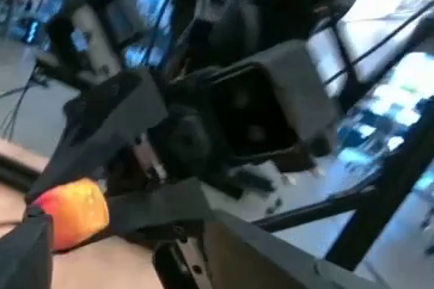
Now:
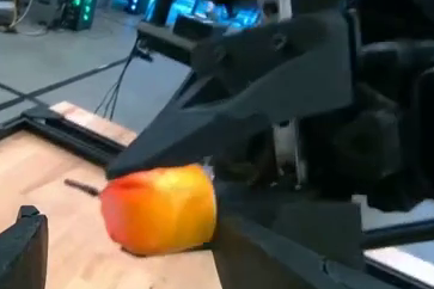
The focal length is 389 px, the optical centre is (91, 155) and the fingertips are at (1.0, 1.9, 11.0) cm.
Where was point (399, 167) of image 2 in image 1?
[211, 148]
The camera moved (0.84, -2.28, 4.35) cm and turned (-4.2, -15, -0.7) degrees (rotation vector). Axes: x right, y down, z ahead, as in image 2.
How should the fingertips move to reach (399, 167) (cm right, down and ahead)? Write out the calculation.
In image 1: (211, 148)
Lens distortion: too large to triangulate
Estimated depth ≈ 13.2 cm
Right of the camera = (x - centre x) * depth / focal length = (399 - 91) * 13.2 / 389 = 10.5 cm
Down from the camera = (y - centre y) * depth / focal length = (167 - 155) * 13.2 / 389 = 0.4 cm
From the fingertips = (right, down, depth) - fingertips = (10.5, 0.4, 13.2) - (1.0, 1.9, 11.0) = (9.5, -1.5, 2.2) cm
Between the fingers? no
